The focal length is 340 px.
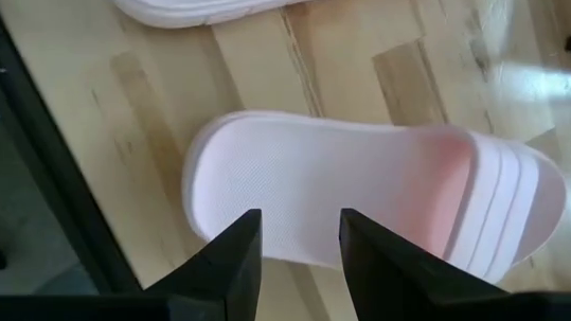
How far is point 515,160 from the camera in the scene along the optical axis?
0.620 feet

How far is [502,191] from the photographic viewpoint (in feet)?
0.614

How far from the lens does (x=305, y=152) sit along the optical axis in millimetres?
207

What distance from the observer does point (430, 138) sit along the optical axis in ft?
0.682

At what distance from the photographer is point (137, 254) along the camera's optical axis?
0.193m

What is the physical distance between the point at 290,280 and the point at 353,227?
0.481 ft

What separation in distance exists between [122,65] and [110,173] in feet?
0.192

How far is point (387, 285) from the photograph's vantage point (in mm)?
72

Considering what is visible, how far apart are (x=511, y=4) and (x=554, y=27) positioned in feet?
0.144

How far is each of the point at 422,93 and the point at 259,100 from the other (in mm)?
111

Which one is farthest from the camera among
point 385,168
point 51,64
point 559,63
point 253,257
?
point 559,63

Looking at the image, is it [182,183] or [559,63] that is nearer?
[182,183]

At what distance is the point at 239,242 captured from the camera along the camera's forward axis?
7.9 cm

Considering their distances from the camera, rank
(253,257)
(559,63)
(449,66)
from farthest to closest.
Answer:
(559,63), (449,66), (253,257)

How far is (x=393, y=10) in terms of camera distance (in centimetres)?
21.9

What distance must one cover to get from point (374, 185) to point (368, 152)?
2.1cm

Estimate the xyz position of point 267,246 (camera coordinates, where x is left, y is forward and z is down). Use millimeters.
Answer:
(11, 207, 52)

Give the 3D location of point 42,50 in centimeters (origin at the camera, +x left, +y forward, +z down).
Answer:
(12.3, 16.8, -5.6)

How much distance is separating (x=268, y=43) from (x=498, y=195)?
152mm

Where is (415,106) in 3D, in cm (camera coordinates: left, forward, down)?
(-8.7, 23.2, -3.6)

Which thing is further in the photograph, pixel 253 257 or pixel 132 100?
pixel 132 100

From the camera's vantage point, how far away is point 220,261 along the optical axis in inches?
2.73

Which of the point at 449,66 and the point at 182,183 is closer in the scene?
the point at 182,183
